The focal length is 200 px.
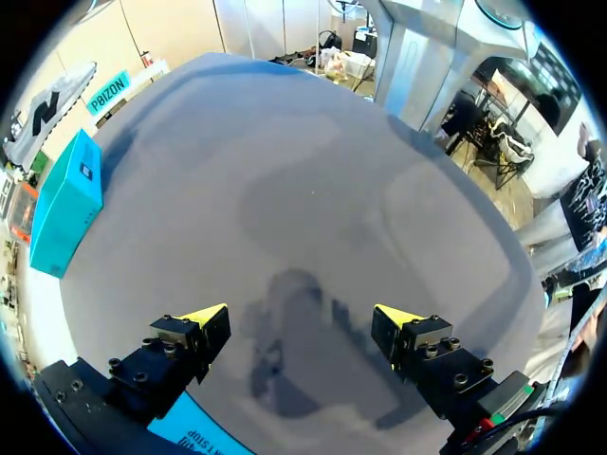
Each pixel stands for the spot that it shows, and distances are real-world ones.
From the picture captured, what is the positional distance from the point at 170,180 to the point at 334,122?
335 millimetres

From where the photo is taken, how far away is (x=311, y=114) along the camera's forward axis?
360mm

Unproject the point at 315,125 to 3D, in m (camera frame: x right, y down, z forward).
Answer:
(0.026, -0.204, 0.346)

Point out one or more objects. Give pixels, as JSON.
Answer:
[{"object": "box", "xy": [66, 203]}]

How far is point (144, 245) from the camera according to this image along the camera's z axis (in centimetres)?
26.3

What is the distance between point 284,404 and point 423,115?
903 mm

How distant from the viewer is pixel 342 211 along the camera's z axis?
0.918 feet

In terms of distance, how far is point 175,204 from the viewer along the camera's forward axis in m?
0.290

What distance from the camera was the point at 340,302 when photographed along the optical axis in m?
0.236

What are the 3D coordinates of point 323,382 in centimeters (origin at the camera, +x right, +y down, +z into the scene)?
(2.7, 18.8, 19.8)

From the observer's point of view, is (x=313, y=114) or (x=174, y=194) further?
(x=313, y=114)

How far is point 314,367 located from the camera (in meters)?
0.206

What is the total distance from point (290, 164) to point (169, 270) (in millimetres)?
254

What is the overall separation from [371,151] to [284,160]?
156mm

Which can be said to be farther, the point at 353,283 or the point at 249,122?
the point at 249,122

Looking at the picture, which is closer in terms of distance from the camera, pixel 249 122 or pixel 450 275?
pixel 450 275

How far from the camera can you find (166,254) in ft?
0.849

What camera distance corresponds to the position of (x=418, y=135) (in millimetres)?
345
